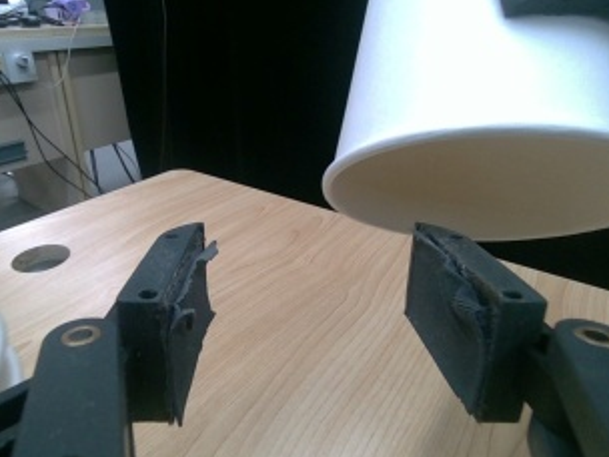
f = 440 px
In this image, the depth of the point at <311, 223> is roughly 0.460 m.
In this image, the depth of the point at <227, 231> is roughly 0.434 m.
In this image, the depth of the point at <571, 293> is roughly 0.372 m.
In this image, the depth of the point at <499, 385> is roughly 0.077 m.
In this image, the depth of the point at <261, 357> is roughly 0.283 m.
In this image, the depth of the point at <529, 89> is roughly 0.093 m.
